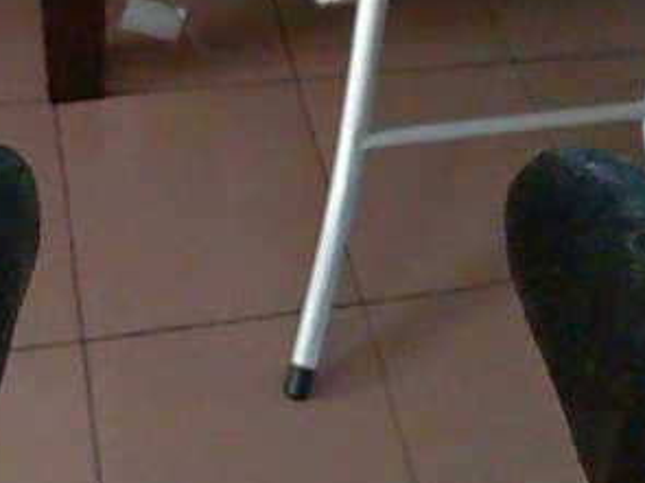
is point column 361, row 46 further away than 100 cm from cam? no
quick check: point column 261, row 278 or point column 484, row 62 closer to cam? point column 261, row 278
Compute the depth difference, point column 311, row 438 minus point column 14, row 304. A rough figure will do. 75 cm
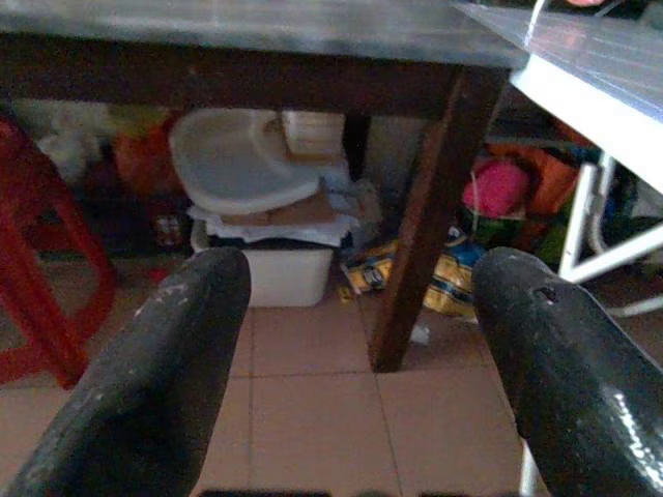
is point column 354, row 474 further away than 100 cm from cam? no
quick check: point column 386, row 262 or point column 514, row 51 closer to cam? point column 514, row 51
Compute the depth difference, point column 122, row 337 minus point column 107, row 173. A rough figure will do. -91 cm
